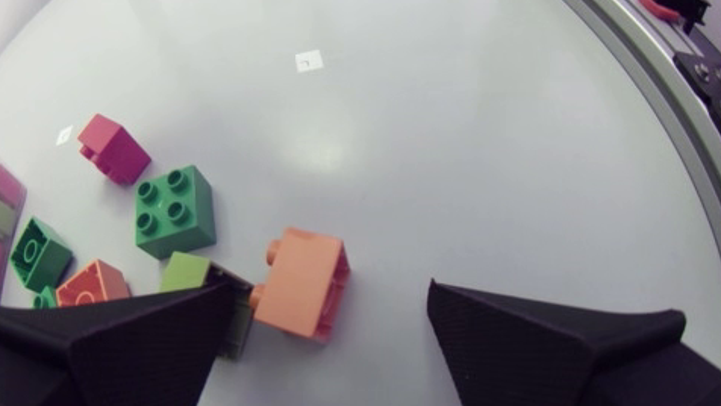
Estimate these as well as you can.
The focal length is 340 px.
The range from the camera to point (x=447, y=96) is 17.1 centimetres.
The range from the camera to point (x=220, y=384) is 11.2 centimetres.
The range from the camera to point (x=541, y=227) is 13.5 centimetres.
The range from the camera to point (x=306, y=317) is 9.4 centimetres.
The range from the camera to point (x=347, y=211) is 14.4 centimetres.
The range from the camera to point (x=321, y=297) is 9.7 centimetres.
